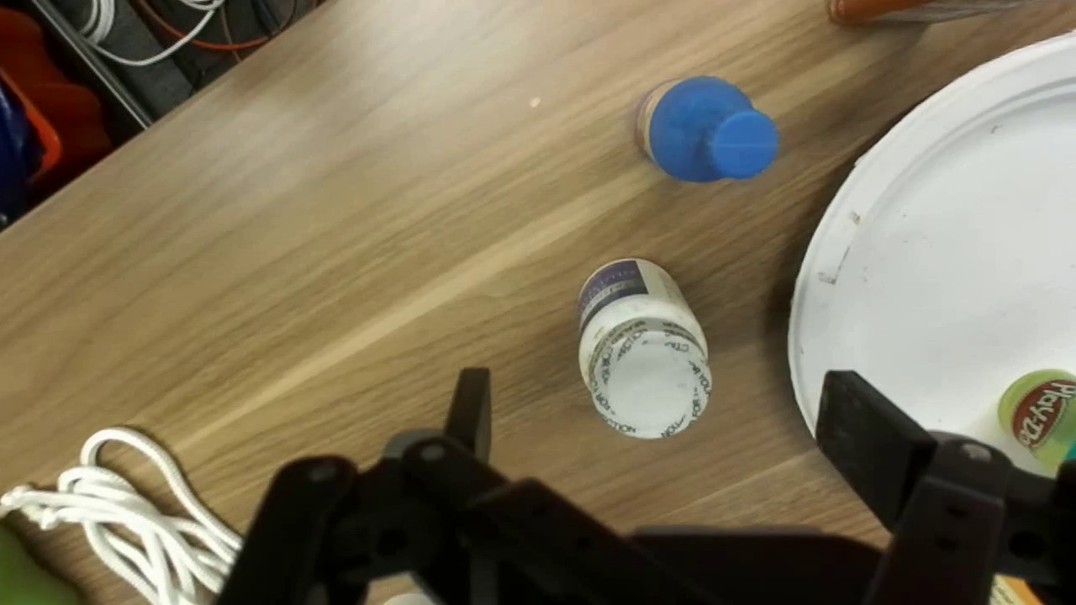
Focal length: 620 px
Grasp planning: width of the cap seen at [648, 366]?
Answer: 3.8 cm
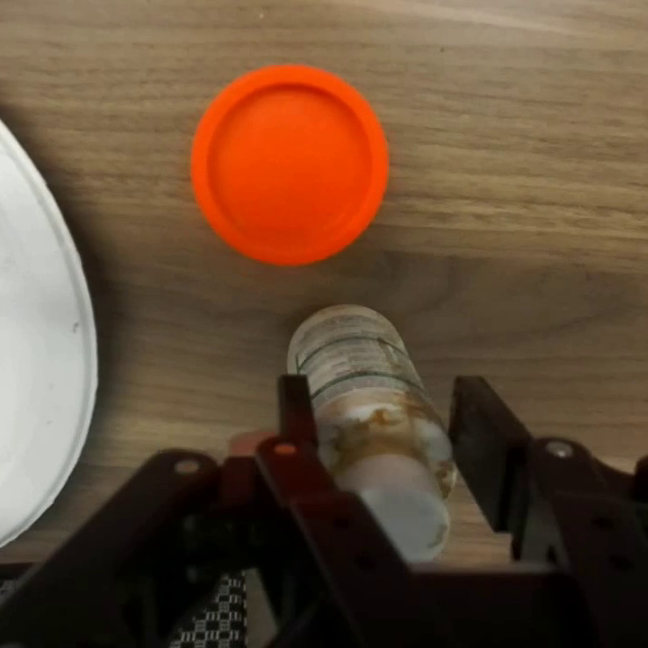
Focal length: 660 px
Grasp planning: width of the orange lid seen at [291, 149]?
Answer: 5.0 cm
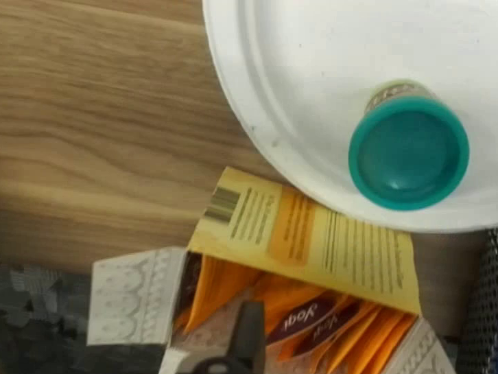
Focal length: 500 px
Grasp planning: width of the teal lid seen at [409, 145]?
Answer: 4.9 cm
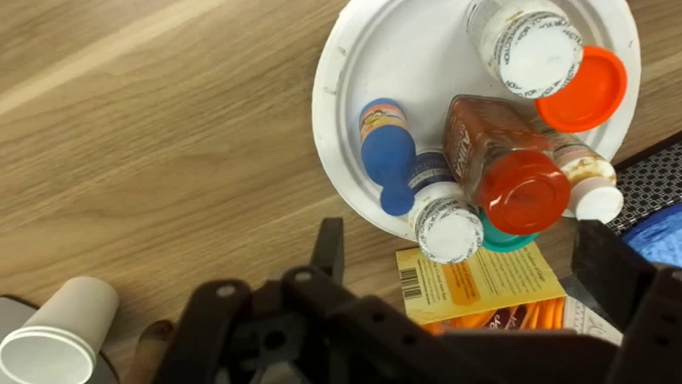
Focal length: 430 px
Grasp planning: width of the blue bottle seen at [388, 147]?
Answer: 3.2 cm
